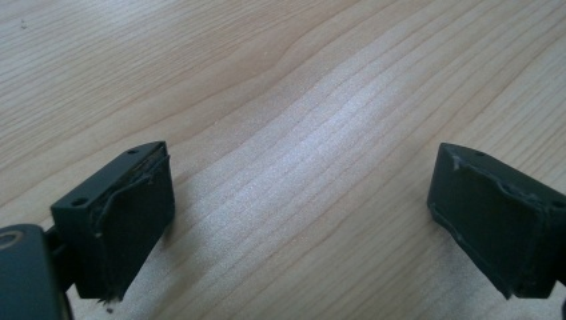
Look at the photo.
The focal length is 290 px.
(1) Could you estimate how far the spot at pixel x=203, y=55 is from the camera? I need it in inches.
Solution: The spot at pixel x=203, y=55 has a depth from the camera of 6.2 inches.
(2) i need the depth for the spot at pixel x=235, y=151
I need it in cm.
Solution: The camera sees the spot at pixel x=235, y=151 at a depth of 13.7 centimetres.
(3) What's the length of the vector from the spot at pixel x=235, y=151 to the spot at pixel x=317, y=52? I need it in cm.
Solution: Between the spot at pixel x=235, y=151 and the spot at pixel x=317, y=52, the distance is 7.1 centimetres.
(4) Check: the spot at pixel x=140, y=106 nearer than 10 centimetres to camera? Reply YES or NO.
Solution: NO
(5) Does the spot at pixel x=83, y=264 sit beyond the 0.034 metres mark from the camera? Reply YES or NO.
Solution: YES
